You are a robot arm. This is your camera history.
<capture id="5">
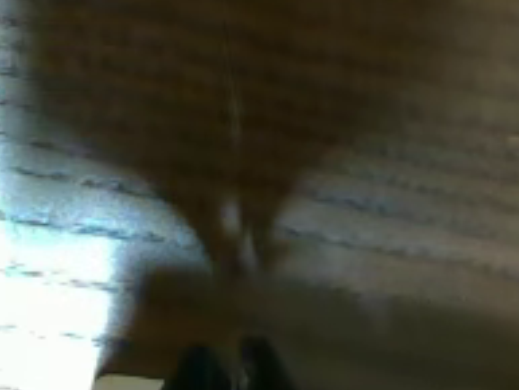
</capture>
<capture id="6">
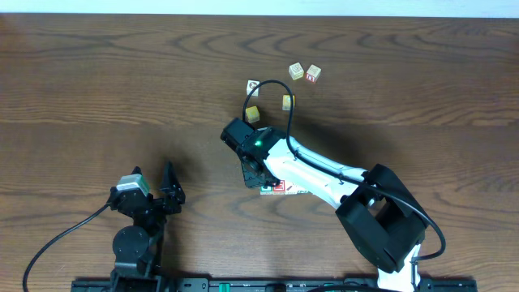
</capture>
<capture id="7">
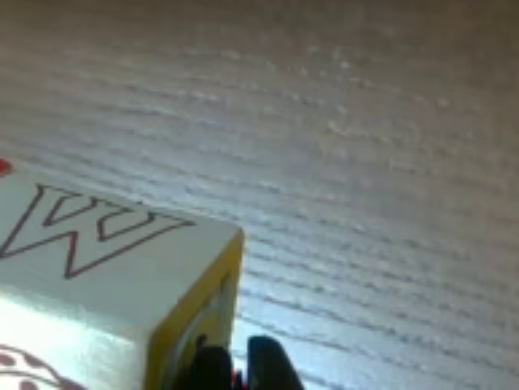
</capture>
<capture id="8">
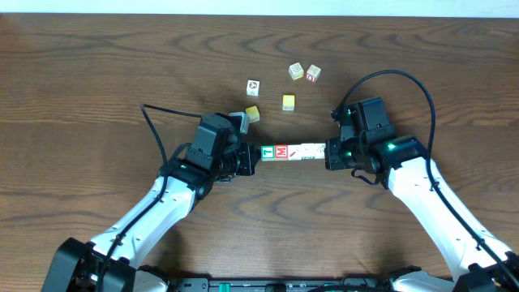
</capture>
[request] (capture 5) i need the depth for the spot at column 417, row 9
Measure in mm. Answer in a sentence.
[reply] The spot at column 417, row 9 lies at roughly 100 mm from the camera.
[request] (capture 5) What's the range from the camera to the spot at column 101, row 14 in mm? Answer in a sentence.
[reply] From the lens, the spot at column 101, row 14 is about 98 mm away.
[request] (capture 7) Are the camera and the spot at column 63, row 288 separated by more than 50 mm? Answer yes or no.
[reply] yes
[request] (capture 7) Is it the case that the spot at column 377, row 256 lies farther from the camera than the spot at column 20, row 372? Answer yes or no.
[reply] yes
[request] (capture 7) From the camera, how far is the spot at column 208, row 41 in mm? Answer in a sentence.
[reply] From where the picture was taken, the spot at column 208, row 41 is about 198 mm away.
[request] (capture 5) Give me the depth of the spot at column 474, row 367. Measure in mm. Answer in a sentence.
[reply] The spot at column 474, row 367 is at a depth of 123 mm.
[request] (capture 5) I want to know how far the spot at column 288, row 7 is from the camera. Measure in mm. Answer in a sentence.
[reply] The spot at column 288, row 7 sits 99 mm from the camera.
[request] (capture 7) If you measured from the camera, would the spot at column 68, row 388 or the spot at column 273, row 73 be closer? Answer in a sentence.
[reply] Depth-wise, of the spot at column 68, row 388 and the spot at column 273, row 73, the nearer is the spot at column 68, row 388.
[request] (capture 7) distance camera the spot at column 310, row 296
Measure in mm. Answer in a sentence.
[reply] Relative to the camera, the spot at column 310, row 296 sits at a depth of 204 mm.
